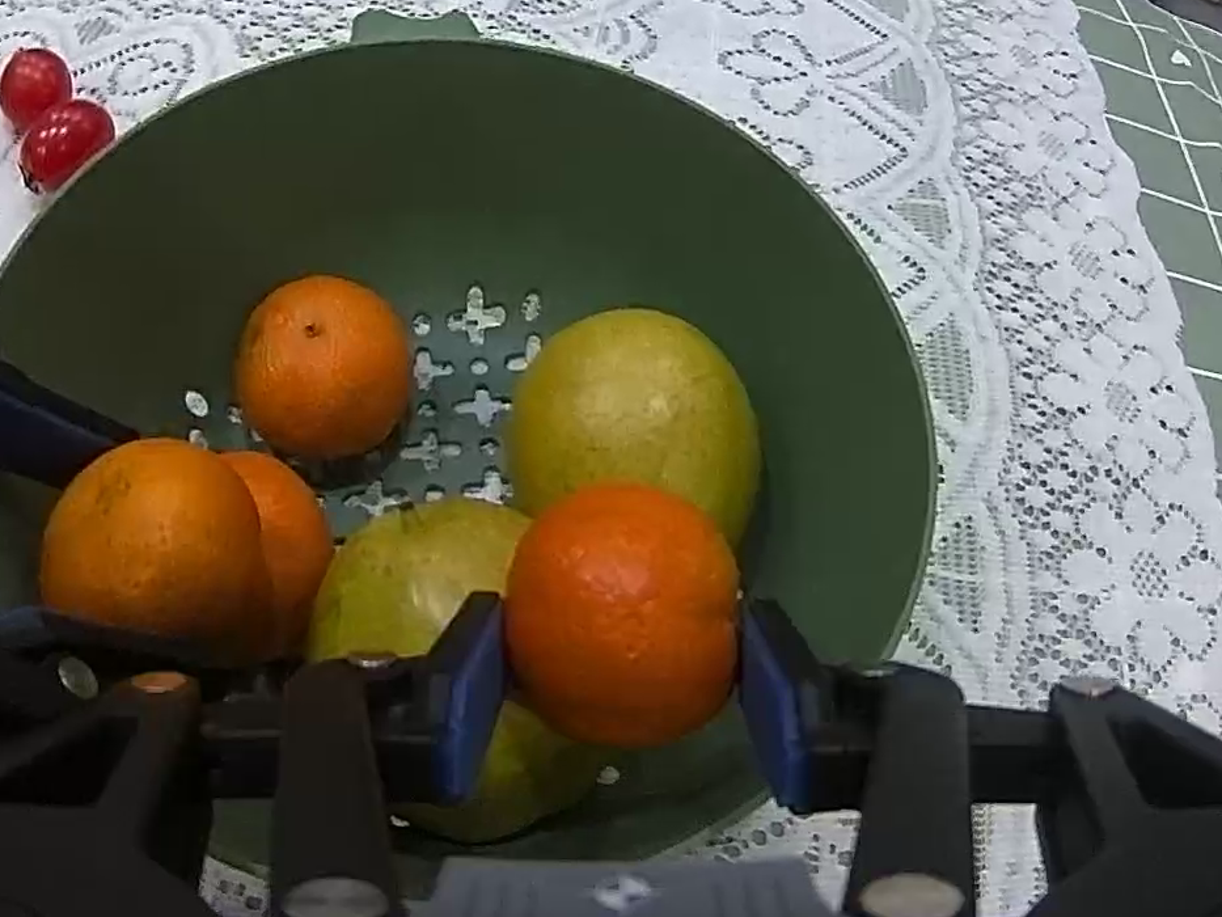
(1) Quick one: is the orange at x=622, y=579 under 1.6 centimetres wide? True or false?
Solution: False.
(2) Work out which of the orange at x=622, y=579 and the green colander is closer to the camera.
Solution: The orange.
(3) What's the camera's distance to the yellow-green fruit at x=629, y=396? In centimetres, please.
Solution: About 20.8 centimetres.
